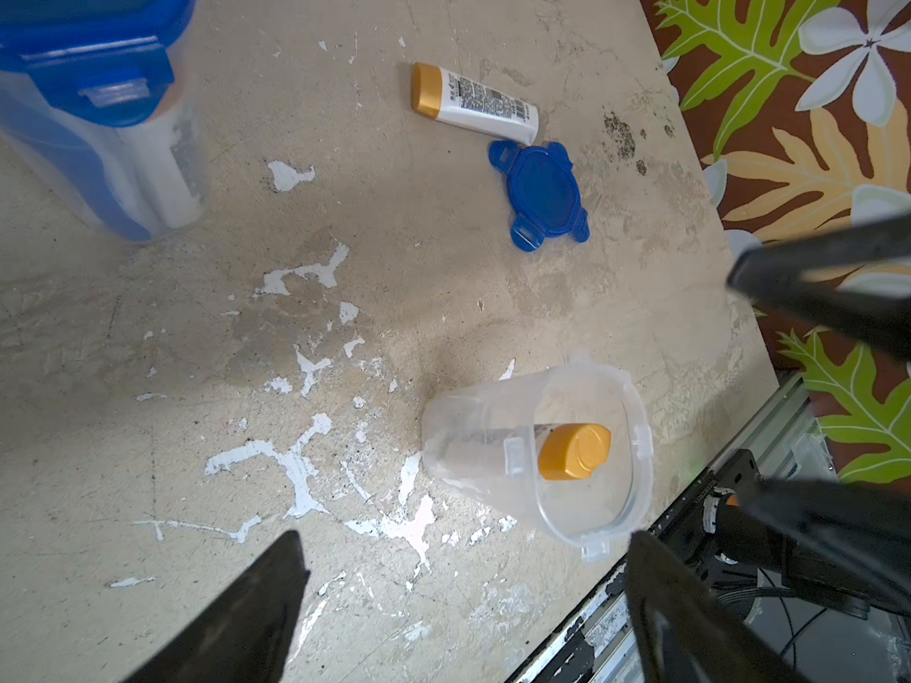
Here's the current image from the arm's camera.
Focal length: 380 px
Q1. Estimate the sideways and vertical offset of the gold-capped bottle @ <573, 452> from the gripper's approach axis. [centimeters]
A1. 5 cm right; 5 cm down

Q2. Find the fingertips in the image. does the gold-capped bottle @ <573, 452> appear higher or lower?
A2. higher

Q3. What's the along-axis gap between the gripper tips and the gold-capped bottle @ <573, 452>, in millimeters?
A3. 86 mm

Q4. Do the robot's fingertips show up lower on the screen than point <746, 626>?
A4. no

